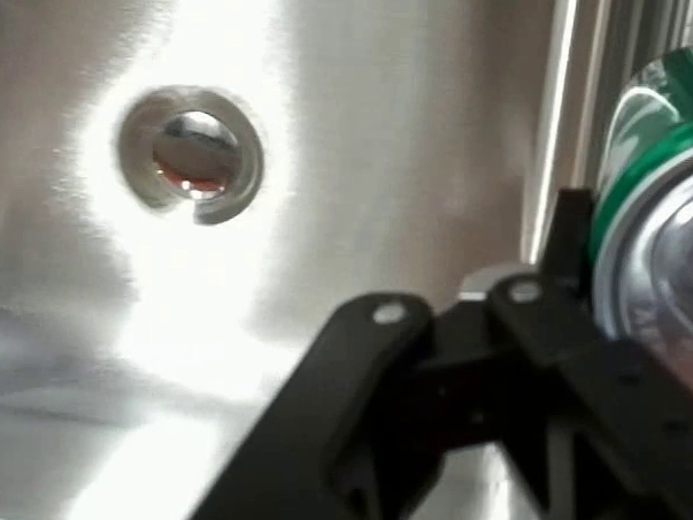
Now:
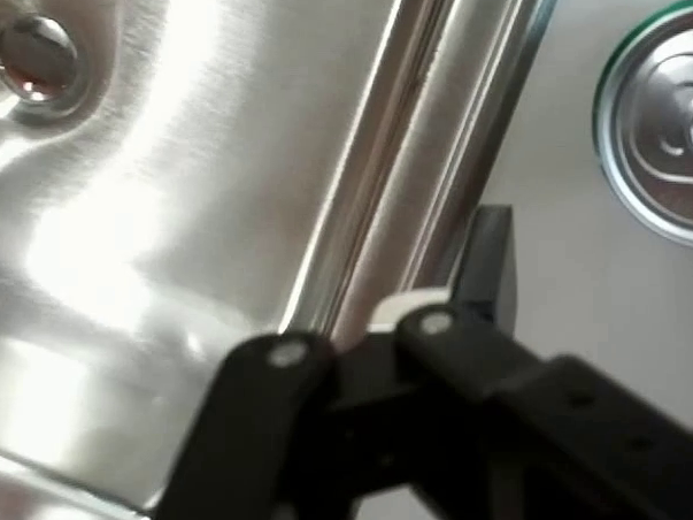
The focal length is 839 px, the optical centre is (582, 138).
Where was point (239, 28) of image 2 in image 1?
[402, 76]
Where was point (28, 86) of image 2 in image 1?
[188, 186]
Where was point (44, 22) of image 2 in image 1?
[194, 117]
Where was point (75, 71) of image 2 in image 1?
[239, 159]
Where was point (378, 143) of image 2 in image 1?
[582, 161]
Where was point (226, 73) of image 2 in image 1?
[397, 126]
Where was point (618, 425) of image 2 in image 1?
on the gripper
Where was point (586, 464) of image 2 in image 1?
on the gripper
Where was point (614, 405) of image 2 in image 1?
on the gripper
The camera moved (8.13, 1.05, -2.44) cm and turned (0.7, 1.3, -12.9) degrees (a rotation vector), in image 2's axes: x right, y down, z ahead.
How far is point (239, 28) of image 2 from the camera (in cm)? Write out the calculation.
In image 1: (402, 76)
Lens distortion: small
With the camera's turn undone = (402, 76) rotated by (-0.7, -1.3, 12.9) degrees = (400, 45)
Disparity in x = 400 − 239 = 161 px
Pixels from centre = 400 − 582 = -182 px
Depth = (focal length × move right − pixels from centre × move ahead) ÷ disparity = (839 × 8.13 − (-182) × (-2.44)) ÷ 161 = (6821.07 − 444.08) ÷ 161 = 6376.99 ÷ 161 = 39.6 cm
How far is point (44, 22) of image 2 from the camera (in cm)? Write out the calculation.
In image 1: (194, 117)
Lens distortion: small
With the camera's turn undone = (194, 117) rotated by (-0.7, -1.3, 12.9) degrees = (185, 38)
Disparity in x = 185 − 44 = 141 px
Pixels from centre = 185 − 582 = -397 px
Depth = (focal length × move right − pixels from centre × move ahead) ÷ disparity = (839 × 8.13 − (-397) × (-2.44)) ÷ 141 = (6821.07 − 968.68) ÷ 141 = 5852.39 ÷ 141 = 41.5 cm
